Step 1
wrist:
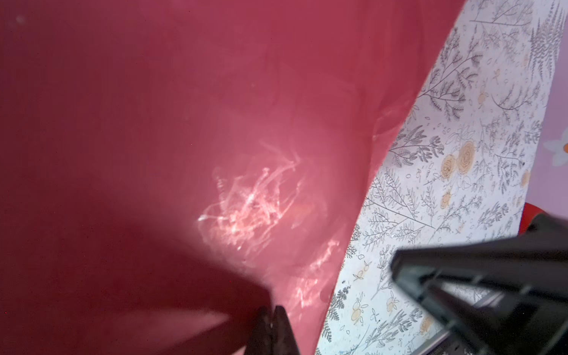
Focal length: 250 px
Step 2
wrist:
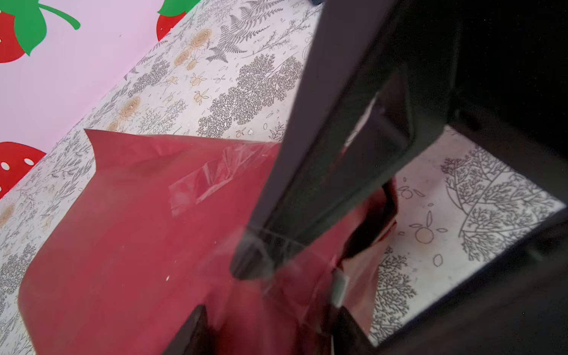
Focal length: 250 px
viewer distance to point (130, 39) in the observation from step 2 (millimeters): 453
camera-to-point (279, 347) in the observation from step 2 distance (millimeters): 78
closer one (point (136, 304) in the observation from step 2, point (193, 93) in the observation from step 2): point (136, 304) in the observation from step 2
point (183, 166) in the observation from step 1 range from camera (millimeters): 63
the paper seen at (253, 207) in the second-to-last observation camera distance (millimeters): 79
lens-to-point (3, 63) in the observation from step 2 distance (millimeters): 373
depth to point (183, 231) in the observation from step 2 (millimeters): 118
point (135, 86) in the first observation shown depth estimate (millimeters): 53
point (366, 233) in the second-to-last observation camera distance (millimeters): 246
